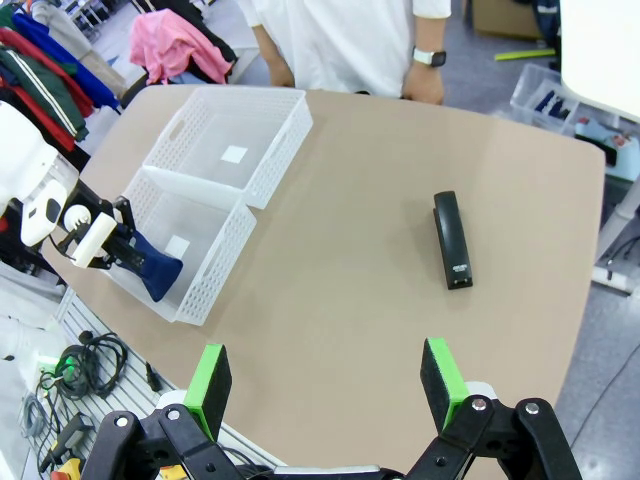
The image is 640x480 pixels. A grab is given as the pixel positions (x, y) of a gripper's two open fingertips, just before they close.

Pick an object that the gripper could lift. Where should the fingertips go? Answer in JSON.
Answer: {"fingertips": [[433, 245], [471, 240]]}

